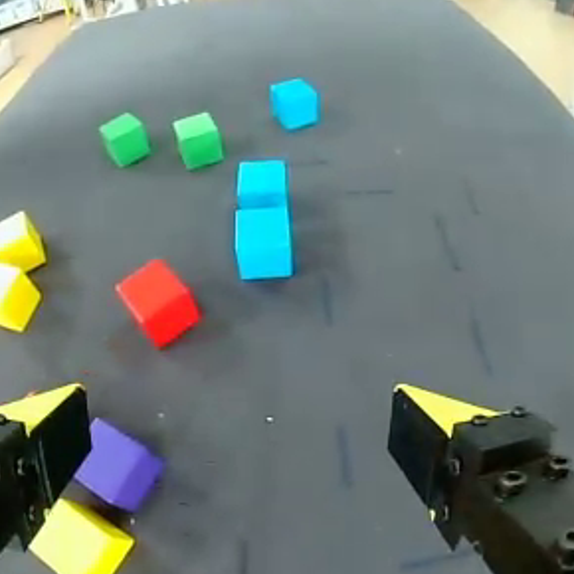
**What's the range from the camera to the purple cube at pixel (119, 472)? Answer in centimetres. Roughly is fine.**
15

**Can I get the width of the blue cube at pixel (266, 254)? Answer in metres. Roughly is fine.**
0.03

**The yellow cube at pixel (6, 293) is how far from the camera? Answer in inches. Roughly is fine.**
9

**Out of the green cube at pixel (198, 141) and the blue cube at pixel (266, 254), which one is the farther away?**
green cube

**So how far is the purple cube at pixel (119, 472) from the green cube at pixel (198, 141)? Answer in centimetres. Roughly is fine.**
23

